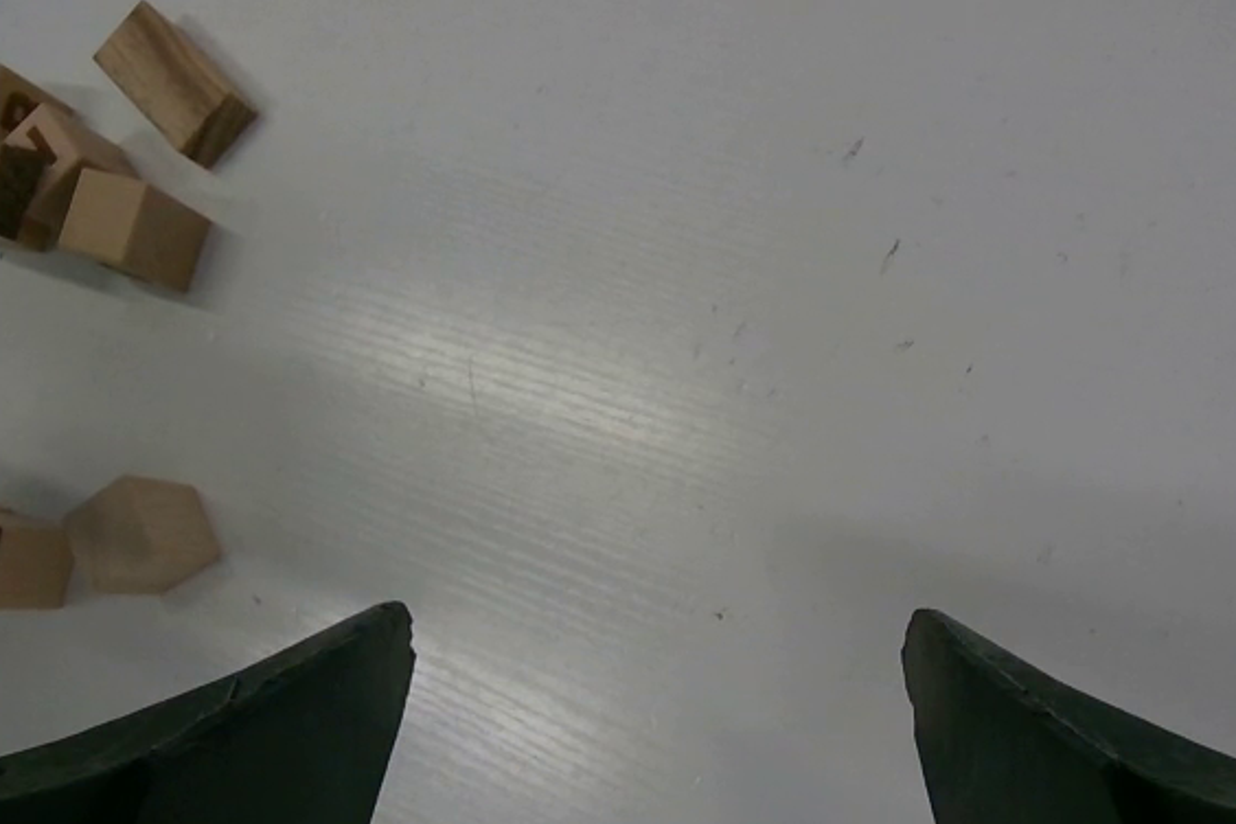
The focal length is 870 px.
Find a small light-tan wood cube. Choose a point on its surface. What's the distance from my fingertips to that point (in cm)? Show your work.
Where the fingertips would meet: at (655, 626), depth ≈ 14.9 cm
Small light-tan wood cube: at (139, 535), depth ≈ 27.8 cm
Ahead = object depth - fingertip depth = 27.8 - 14.9 = 12.9 cm
Right of the fingertips ≈ -17.3 cm
Down from the fingertips ≈ -1.3 cm
Total distance = √(ahead² + right² + down²) = √(12.9² + (-17.3)² + (-1.3)²) = 21.6 cm
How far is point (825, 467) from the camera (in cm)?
25.9
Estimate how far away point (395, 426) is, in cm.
29.2
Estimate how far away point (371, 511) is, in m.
0.291
